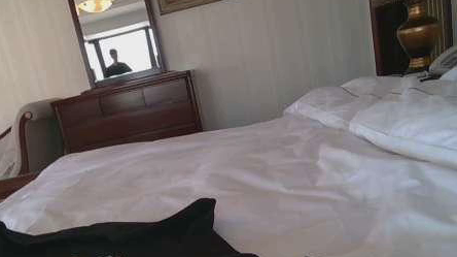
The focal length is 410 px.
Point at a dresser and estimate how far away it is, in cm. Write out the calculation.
Pixel: (151, 107)
Opposite edges: (60, 126), (195, 99)
Size in pixels = √((195 − 60)² + (126 − 99)²) = 138 px
True size ≈ 113.4 cm
Distance from the camera = focal length × true size ÷ size in pixels = 410 × 113.4 ÷ 138 = 336.9 cm
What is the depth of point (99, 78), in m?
3.64
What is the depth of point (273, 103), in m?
3.65
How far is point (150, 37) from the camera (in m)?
3.52
